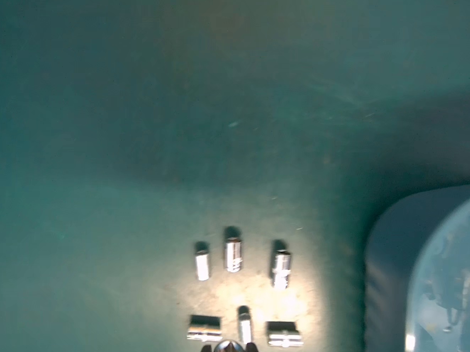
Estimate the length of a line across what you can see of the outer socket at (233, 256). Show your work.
Real size ~ 2.5 cm
Edges: (233, 237), (233, 272)
Size in the image = 272 - 237 = 35 px
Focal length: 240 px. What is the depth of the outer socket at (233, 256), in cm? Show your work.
Depth = focal length * real size / size in the image = 240 * 2.5 / 35 = 17.1 cm
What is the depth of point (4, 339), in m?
0.197
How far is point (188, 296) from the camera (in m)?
0.190
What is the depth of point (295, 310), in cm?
19.2
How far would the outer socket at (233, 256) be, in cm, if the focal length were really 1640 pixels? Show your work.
Depth = focal length * real size / size in the image = 1640 * 2.5 / 35 = 117.1 cm
